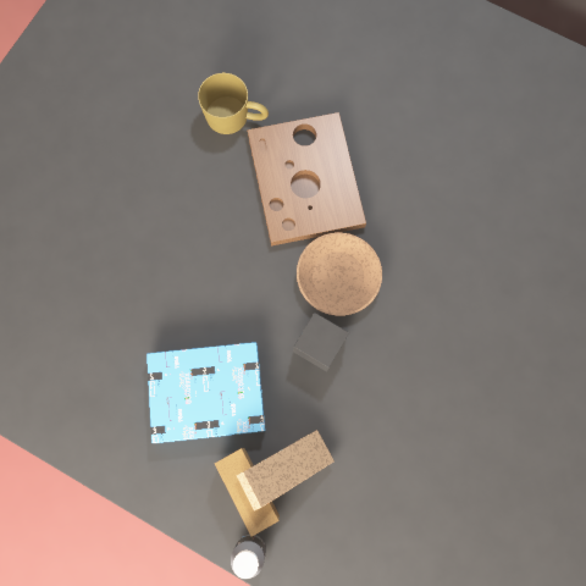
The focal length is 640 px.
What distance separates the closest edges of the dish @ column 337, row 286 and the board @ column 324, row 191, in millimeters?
6
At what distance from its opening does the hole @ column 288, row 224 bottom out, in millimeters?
6
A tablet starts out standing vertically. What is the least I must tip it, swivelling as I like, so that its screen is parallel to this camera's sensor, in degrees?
77
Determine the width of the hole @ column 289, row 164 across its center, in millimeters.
15
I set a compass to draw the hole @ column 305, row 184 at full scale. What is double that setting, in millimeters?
46
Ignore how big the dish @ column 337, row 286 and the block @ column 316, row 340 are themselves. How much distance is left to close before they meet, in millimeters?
12
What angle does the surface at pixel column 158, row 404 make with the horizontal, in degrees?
0
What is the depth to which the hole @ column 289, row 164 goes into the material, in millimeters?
7
